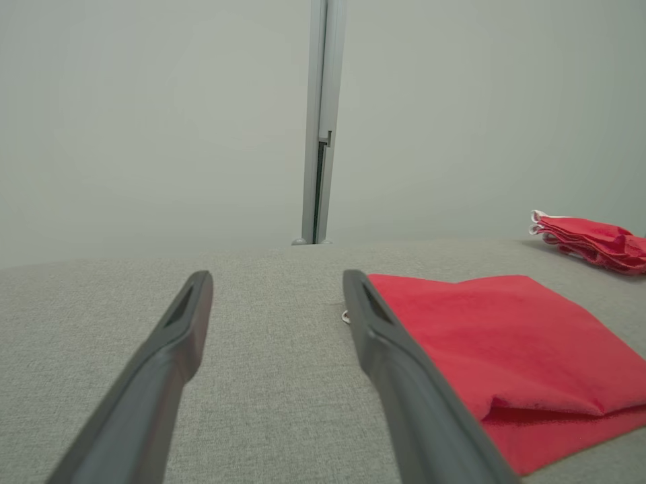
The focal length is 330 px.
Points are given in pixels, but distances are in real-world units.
[INFO] Euclidean the spot at (42, 351)–the spot at (402, 160): 757 mm
[INFO] Euclidean distance the spot at (539, 23) to the spot at (482, 298): 748 mm
[INFO] range the spot at (152, 232) to the spot at (644, 266): 877 mm
[INFO] the spot at (42, 351) depth (from camera): 251 mm
[INFO] less depth (the spot at (404, 312) vs the spot at (152, 232)): The spot at (404, 312)
[INFO] the spot at (644, 266) depth estimate: 445 mm
